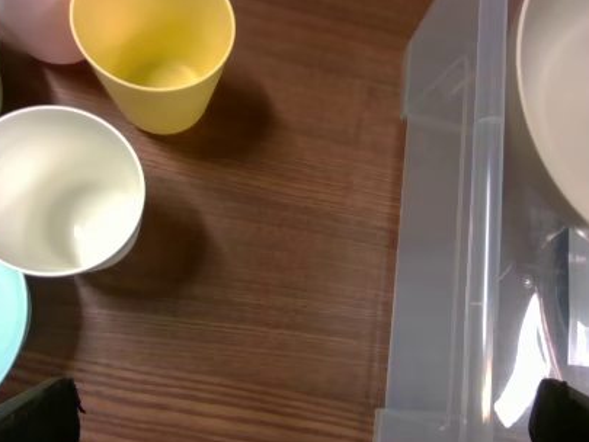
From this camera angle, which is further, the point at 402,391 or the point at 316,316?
the point at 316,316

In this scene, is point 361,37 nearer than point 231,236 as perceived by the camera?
No

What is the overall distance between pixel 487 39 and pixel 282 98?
0.158m

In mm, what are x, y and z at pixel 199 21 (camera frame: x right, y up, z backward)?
(-53, 113, -272)

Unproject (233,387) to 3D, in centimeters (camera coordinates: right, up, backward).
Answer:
(-3.7, -10.1, -28.5)

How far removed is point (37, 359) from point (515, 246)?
0.325m

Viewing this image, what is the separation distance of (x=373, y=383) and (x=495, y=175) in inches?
6.82

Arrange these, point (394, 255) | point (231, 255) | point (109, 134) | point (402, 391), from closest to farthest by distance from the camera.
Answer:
point (109, 134) < point (402, 391) < point (231, 255) < point (394, 255)

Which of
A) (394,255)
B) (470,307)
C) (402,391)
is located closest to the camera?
(470,307)

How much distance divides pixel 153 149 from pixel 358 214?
14.2 cm

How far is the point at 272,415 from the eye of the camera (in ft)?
0.941

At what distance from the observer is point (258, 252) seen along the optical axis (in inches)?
12.03

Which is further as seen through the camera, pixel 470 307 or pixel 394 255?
pixel 394 255

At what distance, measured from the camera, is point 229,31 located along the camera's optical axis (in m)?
0.246

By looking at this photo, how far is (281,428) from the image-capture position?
0.939 feet

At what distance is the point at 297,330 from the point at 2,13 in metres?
0.239

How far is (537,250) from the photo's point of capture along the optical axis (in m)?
0.348

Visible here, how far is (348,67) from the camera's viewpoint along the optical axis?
34.8 cm

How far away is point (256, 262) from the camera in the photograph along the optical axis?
0.304m

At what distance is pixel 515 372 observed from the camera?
32.5 centimetres

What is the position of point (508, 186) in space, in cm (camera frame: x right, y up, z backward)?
(16.2, 2.6, -35.3)

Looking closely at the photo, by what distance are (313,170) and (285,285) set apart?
0.266 feet

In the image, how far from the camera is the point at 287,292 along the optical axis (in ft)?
0.998
